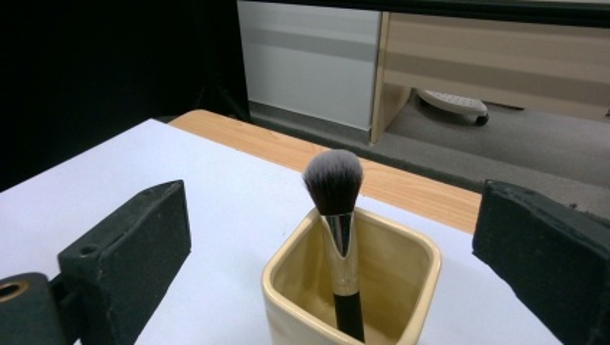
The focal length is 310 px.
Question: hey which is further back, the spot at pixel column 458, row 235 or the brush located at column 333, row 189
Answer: spot at pixel column 458, row 235

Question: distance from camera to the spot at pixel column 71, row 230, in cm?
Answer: 34.4

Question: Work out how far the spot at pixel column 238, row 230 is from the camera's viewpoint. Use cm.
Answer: 33.6

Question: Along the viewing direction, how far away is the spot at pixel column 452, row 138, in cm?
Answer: 160.0

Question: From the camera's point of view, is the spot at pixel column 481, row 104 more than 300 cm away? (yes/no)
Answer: no

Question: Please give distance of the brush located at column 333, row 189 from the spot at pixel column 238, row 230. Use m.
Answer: 0.188

